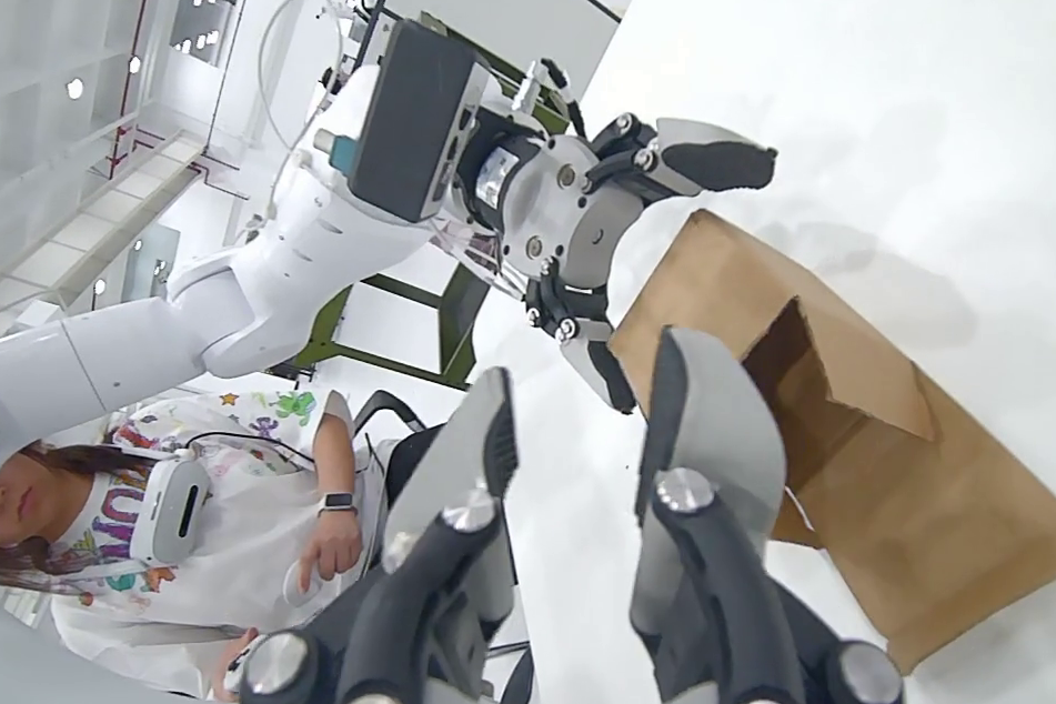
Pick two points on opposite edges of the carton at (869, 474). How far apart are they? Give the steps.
Physical size ≈ 18.5 cm
Endpoints: (660, 263), (1001, 606)
Size in the image = √((1001 − 660)² + (606 − 263)²) = 484 px
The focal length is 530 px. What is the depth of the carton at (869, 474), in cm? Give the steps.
Distance = focal length × physical size / size in the image = 530 × 18.5 / 484 = 20.3 cm
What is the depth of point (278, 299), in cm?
43.1
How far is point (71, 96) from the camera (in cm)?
437.6
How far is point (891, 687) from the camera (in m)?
0.065
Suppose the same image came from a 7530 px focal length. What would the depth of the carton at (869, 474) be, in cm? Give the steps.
Distance = focal length × physical size / size in the image = 7530 × 18.5 / 484 = 287.8 cm
